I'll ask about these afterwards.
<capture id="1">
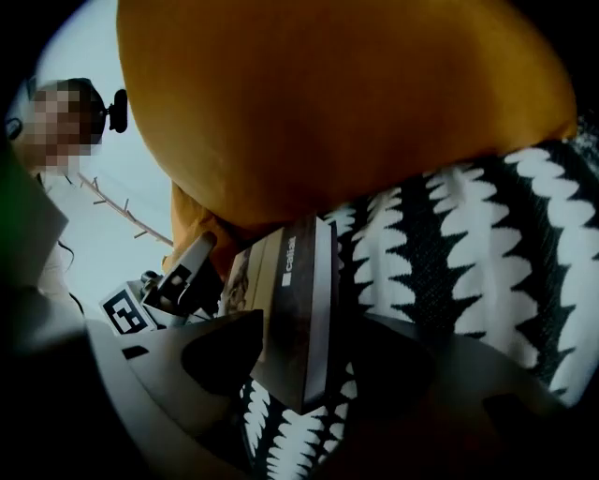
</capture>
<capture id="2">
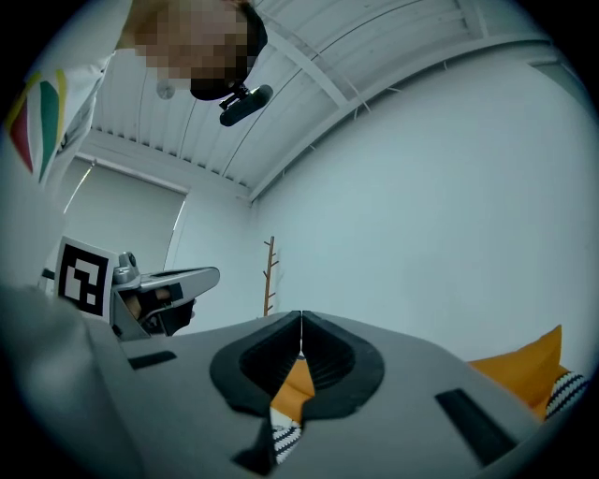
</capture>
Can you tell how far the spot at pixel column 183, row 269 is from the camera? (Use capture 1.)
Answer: ~16.1 centimeters
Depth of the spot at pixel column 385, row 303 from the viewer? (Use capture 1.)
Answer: ~7.8 centimeters
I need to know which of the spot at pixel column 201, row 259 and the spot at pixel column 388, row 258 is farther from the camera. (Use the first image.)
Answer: the spot at pixel column 201, row 259
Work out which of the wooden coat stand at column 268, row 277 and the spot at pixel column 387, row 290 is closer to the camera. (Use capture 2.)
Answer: the spot at pixel column 387, row 290
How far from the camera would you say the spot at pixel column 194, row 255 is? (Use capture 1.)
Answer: ~17.3 centimeters
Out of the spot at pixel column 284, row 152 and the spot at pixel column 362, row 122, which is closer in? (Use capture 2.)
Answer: the spot at pixel column 362, row 122
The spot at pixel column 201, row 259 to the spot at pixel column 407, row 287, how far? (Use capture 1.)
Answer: ~23.4 centimeters
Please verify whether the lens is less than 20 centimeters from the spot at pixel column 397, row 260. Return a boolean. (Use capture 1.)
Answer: true
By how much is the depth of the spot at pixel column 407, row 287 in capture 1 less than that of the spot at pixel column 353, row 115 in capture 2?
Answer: 105.7 centimeters
